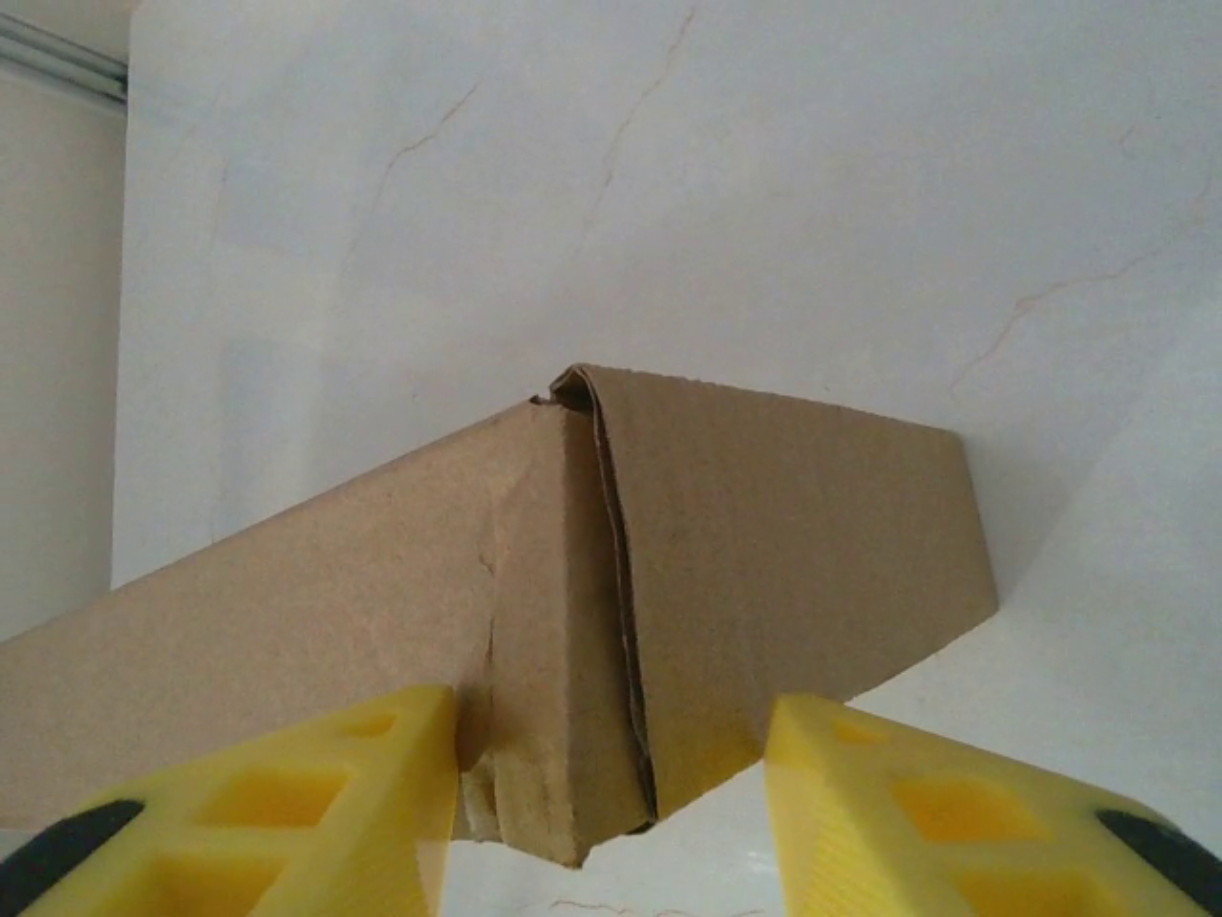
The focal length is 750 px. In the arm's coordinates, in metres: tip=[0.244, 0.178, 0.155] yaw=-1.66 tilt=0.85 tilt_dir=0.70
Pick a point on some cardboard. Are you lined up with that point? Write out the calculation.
Cardboard: at (638, 554)
Spot straight below the gripper: (618, 726)
Error right in the image ≈ 0.005 m
Error up in the image ≈ 0.022 m
Image right, in the arm's axes = (cos(yaw), sin(yaw)) = (cos(-1.66), sin(-1.66)) = (-0.089, -0.996)
Image up, in the arm's axes = (-sin(yaw), cos(yaw)) = (0.996, -0.089)
Move = error right × image right + error up × image up = 0.005 × (-0.089, -0.996) + 0.022 × (0.996, -0.089) = (0.021, -0.007) m
Goal = tip + move = (0.244, 0.178) + (0.021, -0.007) = (0.265, 0.171) m
Length of the move = √(0.021² + (-0.007)²) = 0.022 m
Lined up (within 0.02 m)? 0.022 ≥ 0.02, so no
